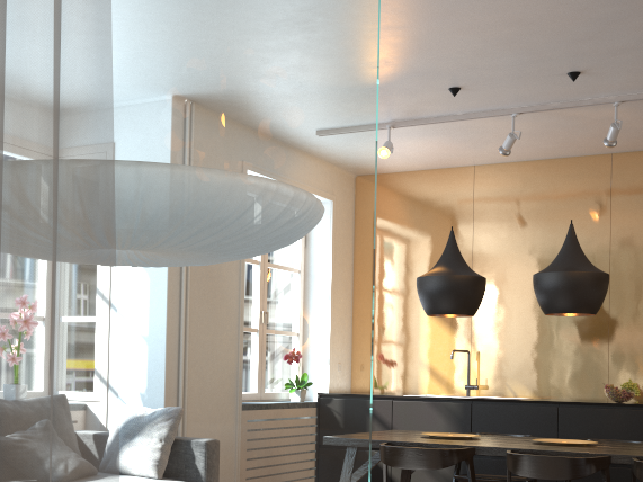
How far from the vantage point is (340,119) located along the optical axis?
75.8 inches

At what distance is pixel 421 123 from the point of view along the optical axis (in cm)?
697

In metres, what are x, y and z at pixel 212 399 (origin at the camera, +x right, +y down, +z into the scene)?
(-0.22, 0.32, 1.97)

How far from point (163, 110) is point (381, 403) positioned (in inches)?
234

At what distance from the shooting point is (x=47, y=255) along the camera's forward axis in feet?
3.39

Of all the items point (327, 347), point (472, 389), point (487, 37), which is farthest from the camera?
point (472, 389)

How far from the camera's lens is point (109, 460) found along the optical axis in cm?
105

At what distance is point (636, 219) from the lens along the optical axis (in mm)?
7859

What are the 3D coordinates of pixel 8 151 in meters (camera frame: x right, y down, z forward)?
(-0.33, -0.10, 1.05)

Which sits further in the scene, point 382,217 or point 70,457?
point 382,217

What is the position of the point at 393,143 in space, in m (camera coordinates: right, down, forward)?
(0.53, -0.72, 7.70)

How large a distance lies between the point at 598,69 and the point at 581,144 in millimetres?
1881

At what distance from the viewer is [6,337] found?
1016 millimetres

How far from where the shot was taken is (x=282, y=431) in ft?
6.21

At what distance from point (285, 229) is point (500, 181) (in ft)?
21.7

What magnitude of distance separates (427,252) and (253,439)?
22.0ft

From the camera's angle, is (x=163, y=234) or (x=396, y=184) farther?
(x=396, y=184)

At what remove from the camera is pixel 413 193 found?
867 cm

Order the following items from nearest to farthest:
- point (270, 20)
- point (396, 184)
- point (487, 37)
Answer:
point (270, 20) → point (487, 37) → point (396, 184)

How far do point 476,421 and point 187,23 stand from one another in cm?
581

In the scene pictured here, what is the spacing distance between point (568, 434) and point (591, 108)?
225 centimetres

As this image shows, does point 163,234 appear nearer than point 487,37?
Yes

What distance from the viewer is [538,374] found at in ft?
26.3
